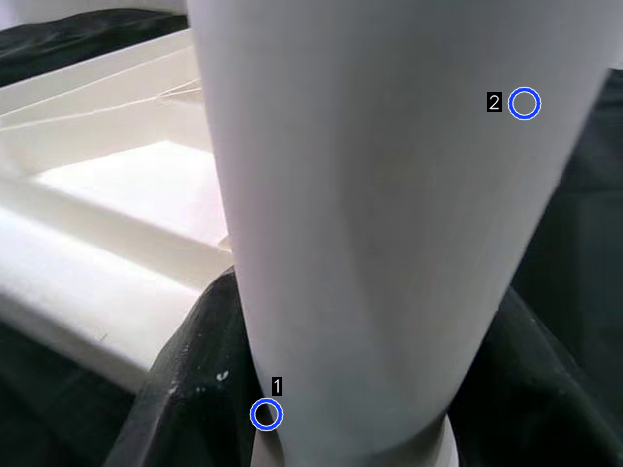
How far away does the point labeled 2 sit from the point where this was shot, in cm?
4.4 cm

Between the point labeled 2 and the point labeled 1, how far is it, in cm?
5.9 cm

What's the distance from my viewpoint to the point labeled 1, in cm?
6.6 cm

